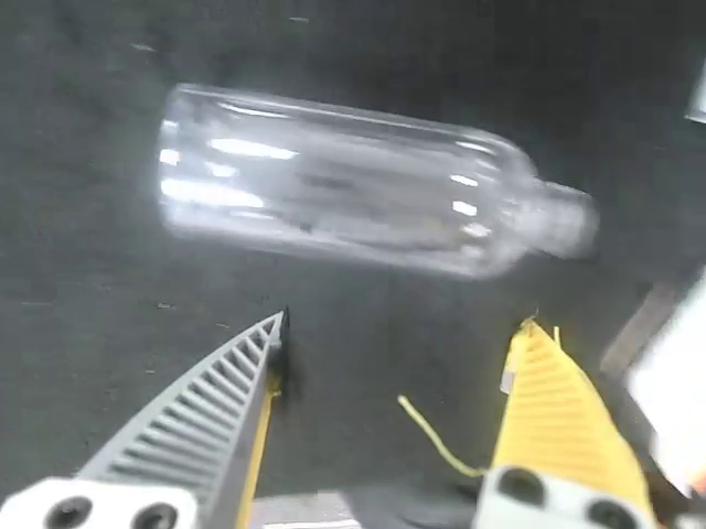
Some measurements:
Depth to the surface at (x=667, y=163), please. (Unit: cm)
15.6 cm.
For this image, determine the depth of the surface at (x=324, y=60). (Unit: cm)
16.5 cm.
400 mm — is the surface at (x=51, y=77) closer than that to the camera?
Yes.
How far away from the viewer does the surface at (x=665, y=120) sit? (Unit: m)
0.151 m.
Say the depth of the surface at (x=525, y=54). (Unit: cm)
15.2 cm.
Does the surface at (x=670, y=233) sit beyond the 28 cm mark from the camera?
No.
